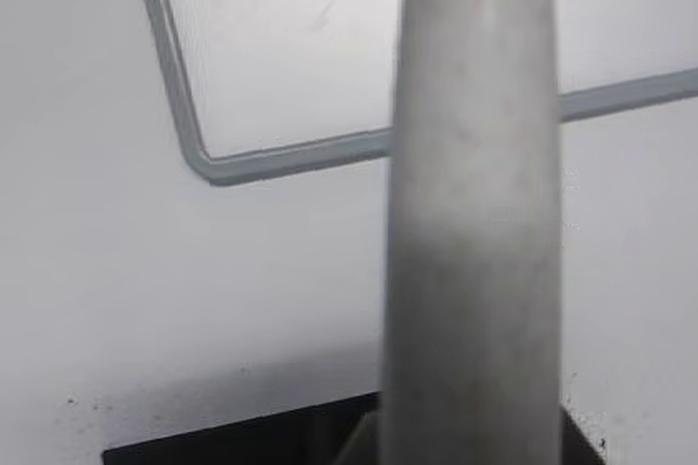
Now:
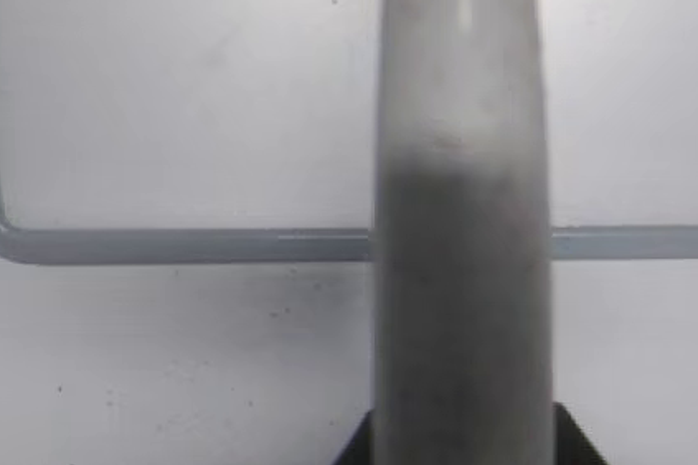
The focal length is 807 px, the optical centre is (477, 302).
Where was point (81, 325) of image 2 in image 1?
[259, 221]
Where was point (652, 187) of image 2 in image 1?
[611, 56]
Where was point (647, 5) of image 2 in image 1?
out of view
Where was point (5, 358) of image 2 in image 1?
[212, 253]
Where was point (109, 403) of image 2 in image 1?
[284, 272]
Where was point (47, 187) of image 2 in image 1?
[227, 128]
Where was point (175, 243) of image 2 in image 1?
[313, 151]
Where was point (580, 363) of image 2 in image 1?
[588, 189]
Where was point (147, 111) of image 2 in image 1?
[284, 66]
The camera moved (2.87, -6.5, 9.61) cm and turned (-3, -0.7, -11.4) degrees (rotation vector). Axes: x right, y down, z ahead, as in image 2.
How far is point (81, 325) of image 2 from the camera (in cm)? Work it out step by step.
In image 1: (259, 221)
Lens distortion: small
With the camera's turn undone = (259, 221) rotated by (3, 0.7, 11.4) degrees = (292, 138)
Shift in x = 292 − 81 = 211 px
Pixels from centre = 292 − 477 = -185 px
Depth = (focal length × move right − pixels from centre × move ahead) / shift = (807 × 2.87 − (-185) × 9.61) / 211 = (2316.09 − (-1777.85)) / 211 = 4093.94 / 211 = 19.4 cm
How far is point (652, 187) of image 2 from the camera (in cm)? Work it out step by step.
In image 1: (611, 56)
Lens distortion: small
With the camera's turn undone = (611, 56) rotated by (3, 0.7, 11.4) degrees = (675, 42)
Shift in y = 42 − 187 = -145 px
Pixels from centre = 42 − 302 = -260 px
Depth = (focal length × move down − pixels from centre × move ahead) / shift = (807 × (-6.5) − (-260) × 9.61) / (-145) = (-5245.5 − (-2498.6)) / (-145) = -2746.9 / (-145) = 18.9 cm
